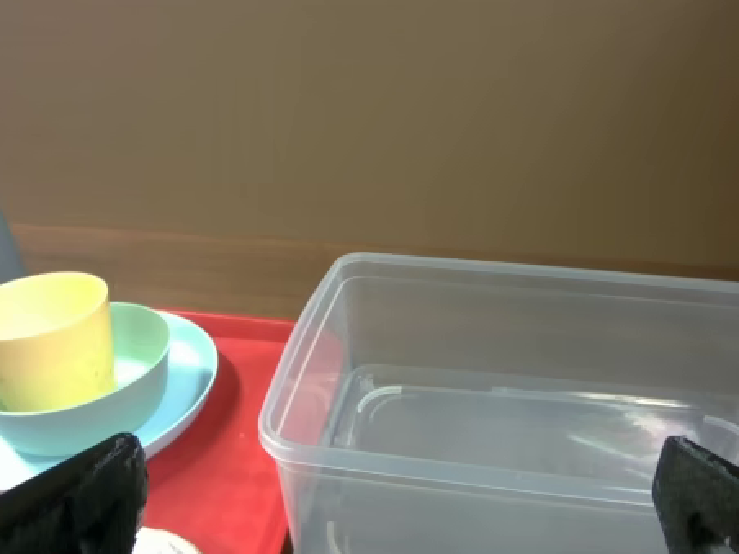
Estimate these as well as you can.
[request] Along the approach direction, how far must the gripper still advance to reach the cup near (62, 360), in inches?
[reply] 6.6 inches from the fingertips.
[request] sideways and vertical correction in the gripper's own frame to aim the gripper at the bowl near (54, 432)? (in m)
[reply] Aligning the claw with the bowl near (54, 432) in the gripper's own frame takes 0.190 meters to the left and 0.131 meters down.
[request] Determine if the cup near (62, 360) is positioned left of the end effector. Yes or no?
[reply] yes
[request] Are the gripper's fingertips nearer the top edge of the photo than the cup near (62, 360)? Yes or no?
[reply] No.
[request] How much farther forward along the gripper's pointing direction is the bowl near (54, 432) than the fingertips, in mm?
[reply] The bowl near (54, 432): 150 millimeters.
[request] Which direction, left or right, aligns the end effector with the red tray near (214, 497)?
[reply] Should be left.
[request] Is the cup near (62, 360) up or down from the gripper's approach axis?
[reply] In gripper coordinates, the vertical direction toward the cup near (62, 360) is down.
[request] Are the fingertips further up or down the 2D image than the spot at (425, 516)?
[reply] In the 2D image, the fingertips appear further up.
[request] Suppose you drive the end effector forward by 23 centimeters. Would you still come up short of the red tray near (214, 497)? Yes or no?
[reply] no
